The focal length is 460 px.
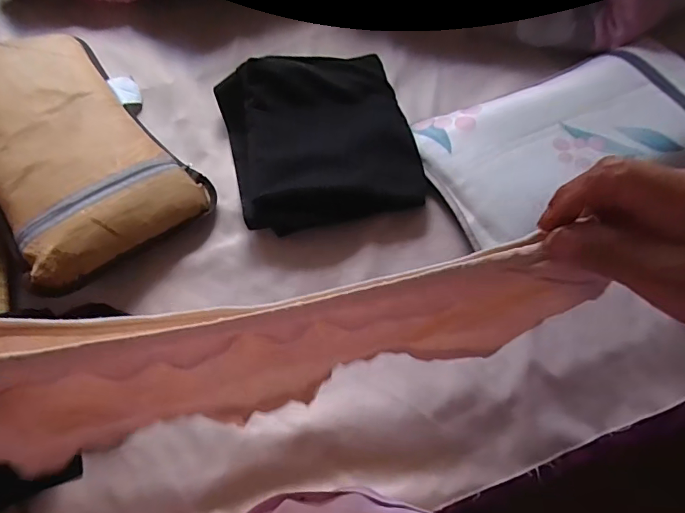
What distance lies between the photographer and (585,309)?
1.946 ft

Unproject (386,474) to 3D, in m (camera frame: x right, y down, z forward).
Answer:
(0.047, 0.240, 0.516)

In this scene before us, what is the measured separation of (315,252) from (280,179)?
0.109 m

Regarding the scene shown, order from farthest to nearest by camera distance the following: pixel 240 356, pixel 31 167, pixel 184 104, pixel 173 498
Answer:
pixel 184 104, pixel 31 167, pixel 173 498, pixel 240 356

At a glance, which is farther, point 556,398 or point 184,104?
point 184,104

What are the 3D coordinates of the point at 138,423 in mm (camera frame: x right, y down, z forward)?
(-116, 95, 253)

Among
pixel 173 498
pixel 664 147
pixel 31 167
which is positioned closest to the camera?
pixel 173 498

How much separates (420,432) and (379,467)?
59 mm

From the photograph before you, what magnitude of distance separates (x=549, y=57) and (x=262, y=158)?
0.516 meters

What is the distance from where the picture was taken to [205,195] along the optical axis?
0.620 metres

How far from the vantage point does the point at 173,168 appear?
61.0 centimetres

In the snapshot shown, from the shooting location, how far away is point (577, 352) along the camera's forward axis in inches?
22.78

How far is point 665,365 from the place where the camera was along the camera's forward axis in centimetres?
59.5

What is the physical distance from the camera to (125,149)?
60.1cm

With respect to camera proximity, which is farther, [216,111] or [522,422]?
[216,111]

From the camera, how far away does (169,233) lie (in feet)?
1.910

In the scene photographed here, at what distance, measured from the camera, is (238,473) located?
0.501 meters

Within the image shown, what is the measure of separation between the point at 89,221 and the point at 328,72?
39.8cm

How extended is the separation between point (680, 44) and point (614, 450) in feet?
2.145

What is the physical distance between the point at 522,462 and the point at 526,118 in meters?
0.445

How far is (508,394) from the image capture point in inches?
21.66

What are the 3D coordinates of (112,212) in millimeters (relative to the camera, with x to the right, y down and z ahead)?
(-279, -54, 536)

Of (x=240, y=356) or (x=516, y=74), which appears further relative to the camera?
(x=516, y=74)
